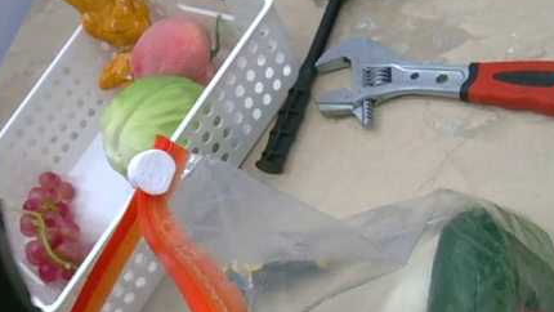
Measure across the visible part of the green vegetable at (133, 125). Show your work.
Physical size ≈ 8.3 cm
Edges: (106, 153), (182, 77)
Size in the image = √((182 − 106)² + (153 − 77)²) = 107 px
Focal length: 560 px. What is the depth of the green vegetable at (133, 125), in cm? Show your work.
Distance = focal length × physical size / size in the image = 560 × 8.3 / 107 = 43.4 cm
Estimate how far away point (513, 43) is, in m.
0.39
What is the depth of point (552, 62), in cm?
35.7
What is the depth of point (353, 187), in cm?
40.8
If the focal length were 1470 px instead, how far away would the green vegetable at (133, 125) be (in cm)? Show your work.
Distance = focal length × physical size / size in the image = 1470 × 8.3 / 107 = 114.0 cm
